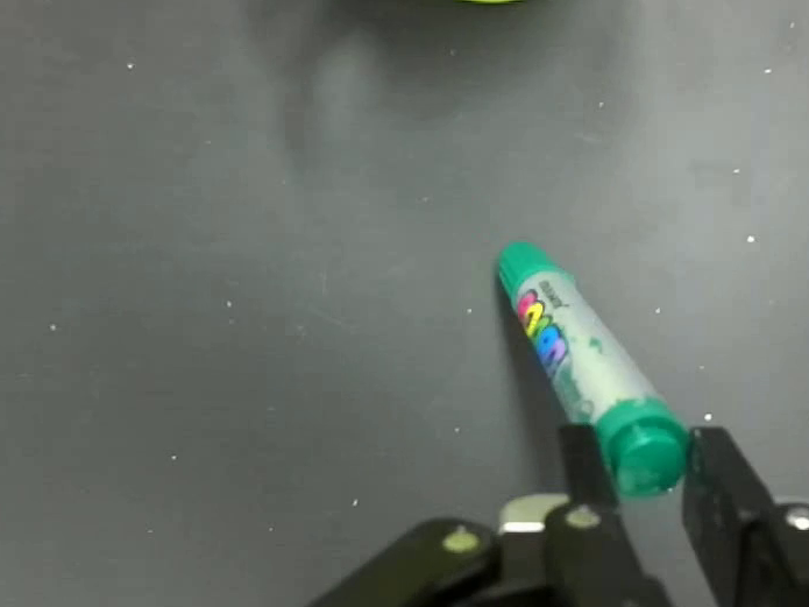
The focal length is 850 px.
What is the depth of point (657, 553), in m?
0.27
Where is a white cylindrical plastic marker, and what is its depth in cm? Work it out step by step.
Position in the image: (591, 354)
Edges: (553, 391), (622, 346)
Size in the image = √((622 − 553)² + (391 − 346)²) = 82 px
Physical size ≈ 1.9 cm
Distance = focal length × physical size / size in the image = 850 × 1.9 / 82 = 19.7 cm
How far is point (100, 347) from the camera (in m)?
0.30
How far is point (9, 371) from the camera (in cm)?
30.1
